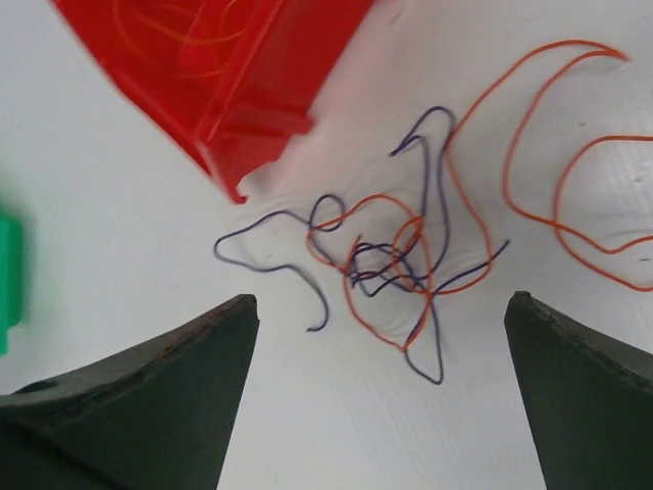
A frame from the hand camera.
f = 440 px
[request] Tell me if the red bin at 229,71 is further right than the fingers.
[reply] no
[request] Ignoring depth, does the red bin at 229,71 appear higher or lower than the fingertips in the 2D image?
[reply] higher
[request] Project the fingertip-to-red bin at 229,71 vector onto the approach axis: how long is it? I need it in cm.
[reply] 9.5 cm
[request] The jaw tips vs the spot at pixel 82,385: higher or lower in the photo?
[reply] higher
